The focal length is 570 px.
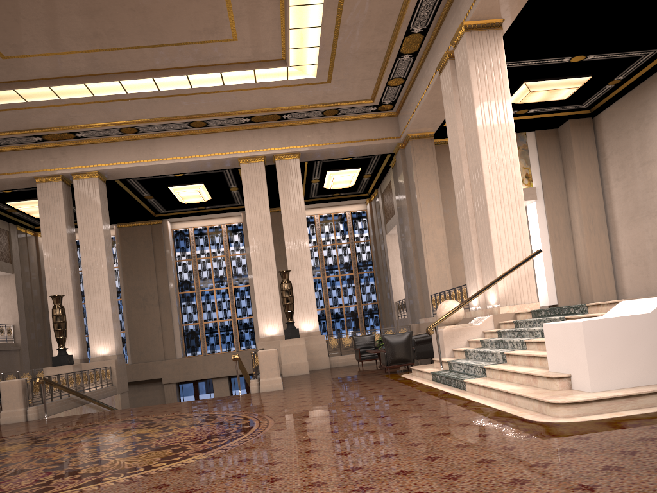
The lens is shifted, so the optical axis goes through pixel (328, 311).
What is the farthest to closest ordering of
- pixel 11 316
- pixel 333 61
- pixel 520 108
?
1. pixel 11 316
2. pixel 520 108
3. pixel 333 61

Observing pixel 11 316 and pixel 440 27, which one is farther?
pixel 11 316

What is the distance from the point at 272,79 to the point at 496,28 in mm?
5663

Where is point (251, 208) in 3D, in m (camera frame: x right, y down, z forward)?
(-2.23, -3.00, 16.44)

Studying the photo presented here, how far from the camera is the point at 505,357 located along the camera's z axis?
7.64m

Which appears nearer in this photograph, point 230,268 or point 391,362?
point 391,362

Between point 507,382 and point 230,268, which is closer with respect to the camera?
point 507,382

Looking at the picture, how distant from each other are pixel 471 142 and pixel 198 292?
1532cm

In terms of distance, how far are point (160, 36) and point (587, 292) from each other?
43.0 feet

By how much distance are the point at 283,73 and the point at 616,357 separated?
36.2 feet

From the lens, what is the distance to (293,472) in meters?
4.12

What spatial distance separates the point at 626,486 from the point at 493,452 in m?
1.14

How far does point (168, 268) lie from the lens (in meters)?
22.9

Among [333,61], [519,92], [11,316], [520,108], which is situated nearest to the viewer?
[333,61]

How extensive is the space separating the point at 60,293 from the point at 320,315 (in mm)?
10677

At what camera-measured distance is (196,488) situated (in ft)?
13.0

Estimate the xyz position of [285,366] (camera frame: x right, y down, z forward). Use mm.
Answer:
(-1108, 1422, 14679)

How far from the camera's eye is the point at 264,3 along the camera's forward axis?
10905 millimetres

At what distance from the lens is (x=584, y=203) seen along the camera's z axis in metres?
16.4

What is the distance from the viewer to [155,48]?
474 inches

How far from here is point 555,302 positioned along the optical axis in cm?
1696

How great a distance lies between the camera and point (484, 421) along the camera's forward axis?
17.1 feet

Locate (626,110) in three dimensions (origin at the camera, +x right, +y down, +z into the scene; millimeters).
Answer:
(7931, -5355, 15042)
